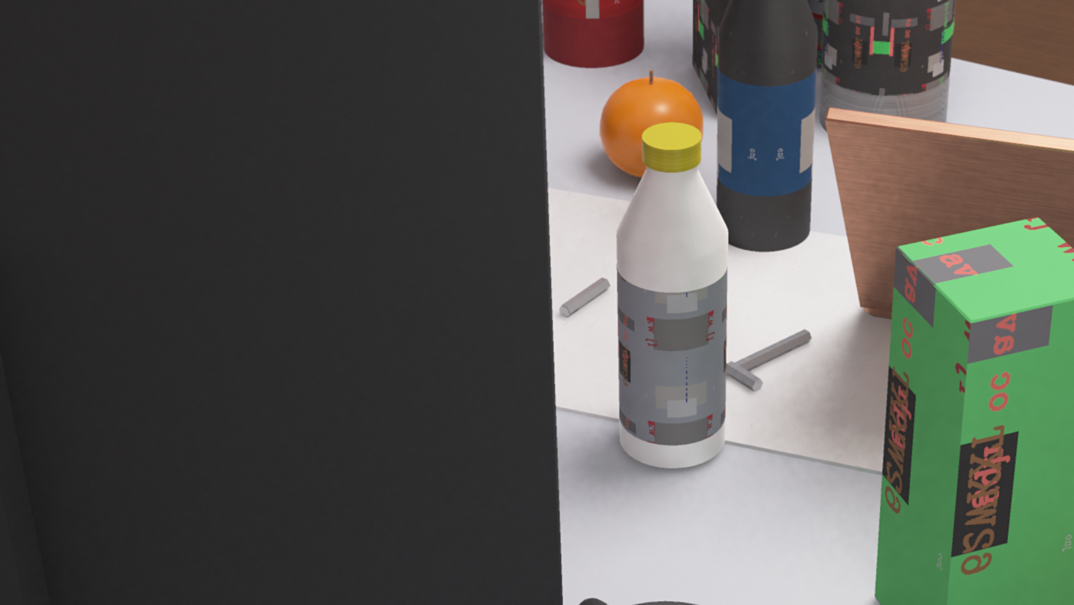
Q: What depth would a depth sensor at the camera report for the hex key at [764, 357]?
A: Approximately 48.6 in.
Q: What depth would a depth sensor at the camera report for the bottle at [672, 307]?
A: Approximately 43.3 in.
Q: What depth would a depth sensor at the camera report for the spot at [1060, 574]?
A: Approximately 39.2 in.
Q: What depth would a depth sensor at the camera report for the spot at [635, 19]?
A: Approximately 62.4 in.
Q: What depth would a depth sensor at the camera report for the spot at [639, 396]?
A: Approximately 44.8 in.
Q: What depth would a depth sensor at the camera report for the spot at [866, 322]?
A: Approximately 50.1 in.
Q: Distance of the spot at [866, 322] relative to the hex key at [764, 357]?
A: 3.1 in
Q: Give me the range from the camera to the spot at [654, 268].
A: I'd say 42.9 in.
